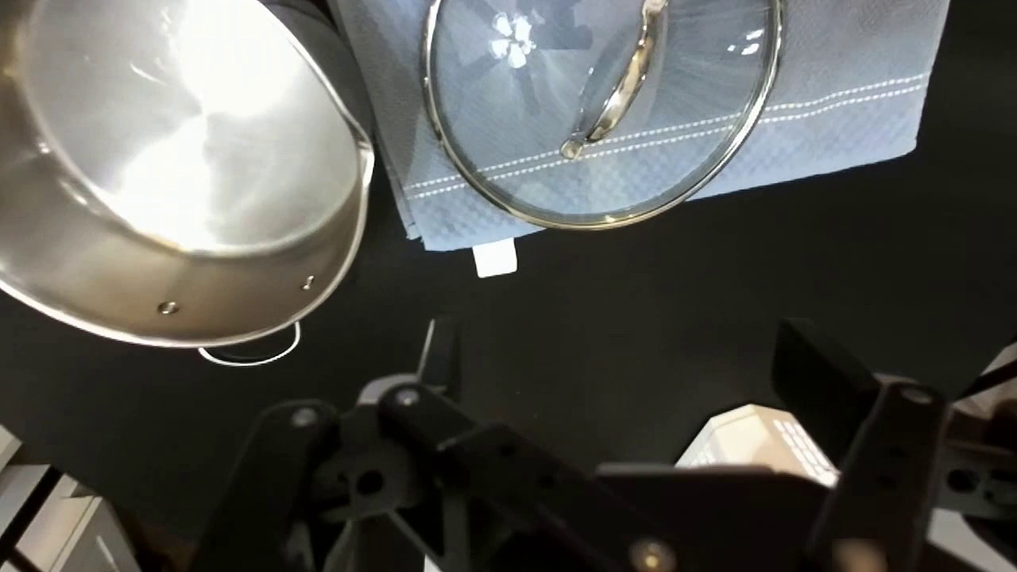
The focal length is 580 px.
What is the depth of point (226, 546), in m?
0.080
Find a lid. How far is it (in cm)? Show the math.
Pixel: (559, 100)
Opposite edges: (430, 114), (758, 114)
Span in pixels = 758 - 430 = 328 px
True span ≈ 24.5 cm
Distance = focal length * true span / span in pixels = 580 * 24.5 / 328 = 43.3 cm
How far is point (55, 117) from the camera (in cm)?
41.3
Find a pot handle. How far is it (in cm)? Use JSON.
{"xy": [231, 364], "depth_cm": 55.1}
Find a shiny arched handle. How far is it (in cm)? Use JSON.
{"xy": [626, 88], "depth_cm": 37.3}
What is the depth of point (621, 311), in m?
0.557
